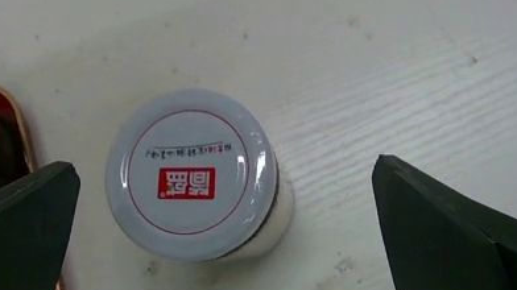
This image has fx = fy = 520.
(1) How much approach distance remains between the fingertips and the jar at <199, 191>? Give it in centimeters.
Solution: approx. 1.2 cm
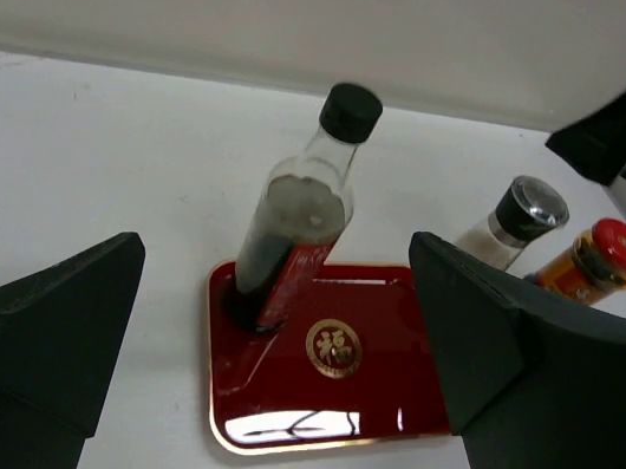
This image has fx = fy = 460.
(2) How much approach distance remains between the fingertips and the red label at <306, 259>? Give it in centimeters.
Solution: approx. 8.5 cm
